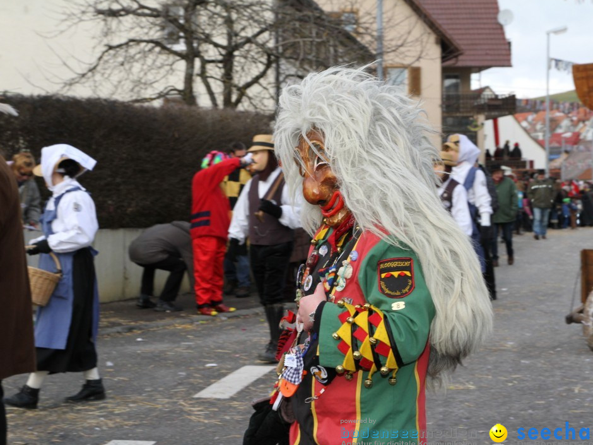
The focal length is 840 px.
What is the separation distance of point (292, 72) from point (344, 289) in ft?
43.7

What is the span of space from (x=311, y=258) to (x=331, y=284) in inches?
9.3

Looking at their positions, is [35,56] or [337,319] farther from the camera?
[35,56]

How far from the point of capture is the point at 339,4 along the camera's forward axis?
720 inches

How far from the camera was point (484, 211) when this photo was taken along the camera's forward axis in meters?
10.9

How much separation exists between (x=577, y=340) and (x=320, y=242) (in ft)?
21.2

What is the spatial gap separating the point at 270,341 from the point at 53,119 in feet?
15.7

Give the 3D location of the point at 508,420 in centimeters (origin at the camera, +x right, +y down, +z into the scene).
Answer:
(143, 134, 563)

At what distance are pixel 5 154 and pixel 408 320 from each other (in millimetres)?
9150

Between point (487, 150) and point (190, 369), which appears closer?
point (190, 369)

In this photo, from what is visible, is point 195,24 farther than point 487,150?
No

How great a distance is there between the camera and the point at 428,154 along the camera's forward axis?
2645 millimetres

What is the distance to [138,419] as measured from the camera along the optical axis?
19.3 feet

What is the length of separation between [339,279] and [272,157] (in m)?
5.51

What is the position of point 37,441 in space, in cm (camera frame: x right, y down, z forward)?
(-166, 140, 535)

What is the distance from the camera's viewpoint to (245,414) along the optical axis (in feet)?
19.6

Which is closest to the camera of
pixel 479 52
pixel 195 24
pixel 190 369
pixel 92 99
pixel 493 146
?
pixel 190 369

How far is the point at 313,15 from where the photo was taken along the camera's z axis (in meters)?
14.8

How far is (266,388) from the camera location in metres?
6.68

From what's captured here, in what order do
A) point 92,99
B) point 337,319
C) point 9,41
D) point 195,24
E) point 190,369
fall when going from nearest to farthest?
point 337,319, point 190,369, point 92,99, point 195,24, point 9,41

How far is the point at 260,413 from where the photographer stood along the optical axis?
298 cm

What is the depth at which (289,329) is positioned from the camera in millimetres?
2851

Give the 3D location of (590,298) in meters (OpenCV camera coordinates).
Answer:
(2.58, 0.67, 7.35)
